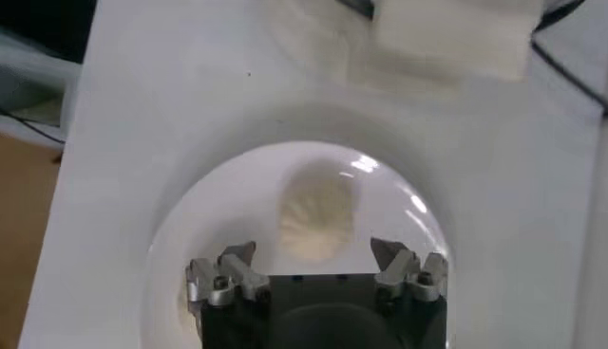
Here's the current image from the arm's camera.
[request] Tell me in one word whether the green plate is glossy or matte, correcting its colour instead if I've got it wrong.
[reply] White
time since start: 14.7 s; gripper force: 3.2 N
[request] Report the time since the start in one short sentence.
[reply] The time since the start is 14.7 s.
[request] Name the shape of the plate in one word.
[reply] Round
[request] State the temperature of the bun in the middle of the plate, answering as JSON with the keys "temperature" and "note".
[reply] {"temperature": null, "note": "can't tell from a photo"}
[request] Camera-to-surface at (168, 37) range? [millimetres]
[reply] 321 millimeters
